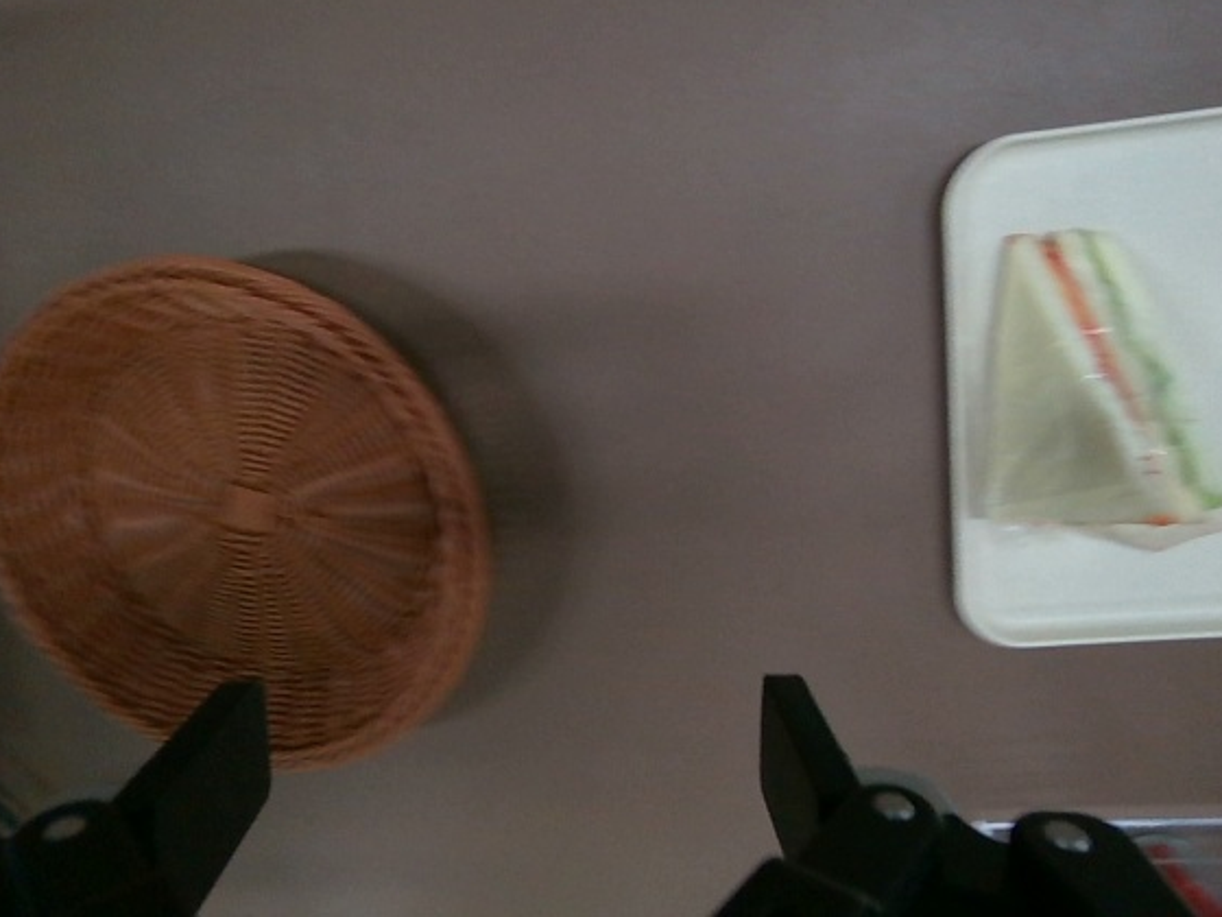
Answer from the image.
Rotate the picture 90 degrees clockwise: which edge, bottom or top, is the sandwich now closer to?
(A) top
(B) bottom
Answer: (B)
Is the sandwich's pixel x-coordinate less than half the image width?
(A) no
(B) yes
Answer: (A)
